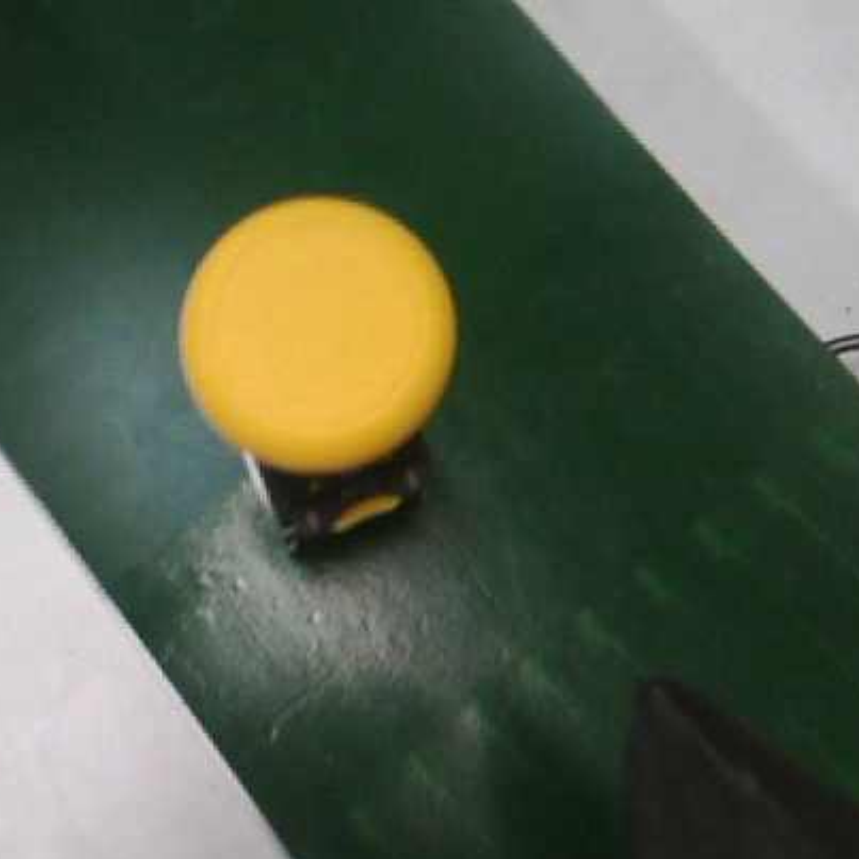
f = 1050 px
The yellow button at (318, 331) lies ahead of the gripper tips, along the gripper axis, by 3.5 centimetres.
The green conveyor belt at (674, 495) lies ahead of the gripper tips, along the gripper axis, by 9.9 centimetres.
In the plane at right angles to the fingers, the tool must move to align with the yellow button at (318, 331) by 0.1 centimetres to the left and 4.2 centimetres up.
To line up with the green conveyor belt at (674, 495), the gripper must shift right.
